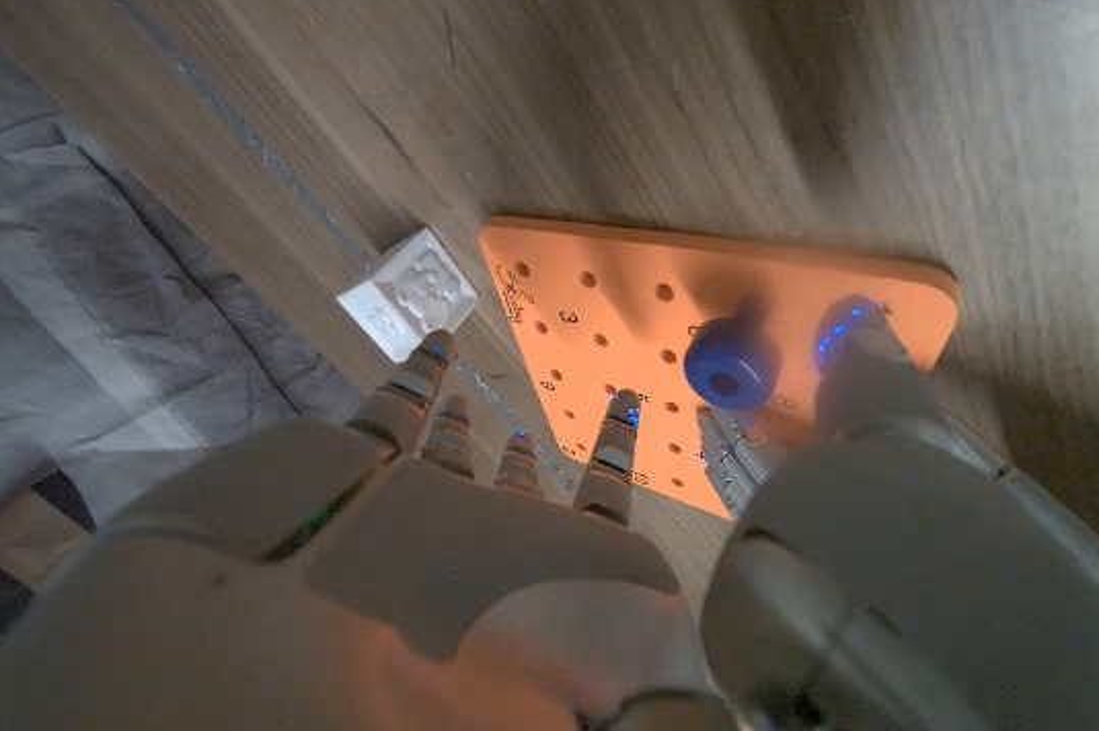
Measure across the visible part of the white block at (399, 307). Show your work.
Actual size ~ 6.4 cm
Edge pixels: (369, 334), (452, 263)
Size in pixels = sqrt((452 - 369)**2 + (334 - 263)**2) = 109 px
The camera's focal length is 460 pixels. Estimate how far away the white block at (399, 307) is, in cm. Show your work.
Depth = focal length * actual size / size in pixels = 460 * 6.4 / 109 = 27.0 cm
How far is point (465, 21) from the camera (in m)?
0.174
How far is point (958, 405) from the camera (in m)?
0.182
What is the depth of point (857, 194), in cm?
14.8
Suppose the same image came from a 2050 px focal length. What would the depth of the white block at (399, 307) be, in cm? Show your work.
Depth = focal length * actual size / size in pixels = 2050 * 6.4 / 109 = 120.4 cm
